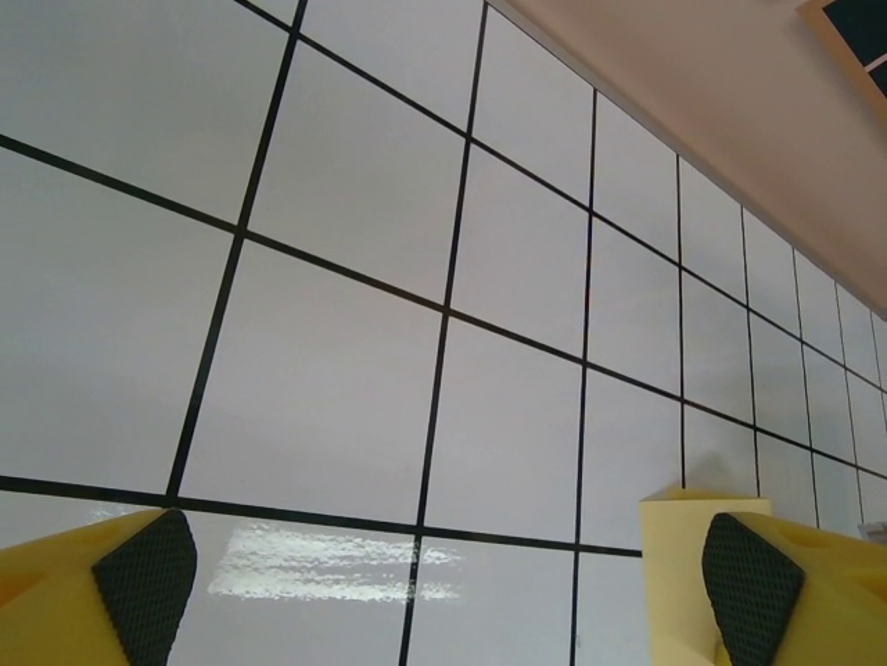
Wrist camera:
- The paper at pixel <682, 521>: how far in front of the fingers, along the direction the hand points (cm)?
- 18.0 centimetres
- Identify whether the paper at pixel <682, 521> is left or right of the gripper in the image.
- Right
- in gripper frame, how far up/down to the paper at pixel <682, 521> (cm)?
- Down 17.7 centimetres
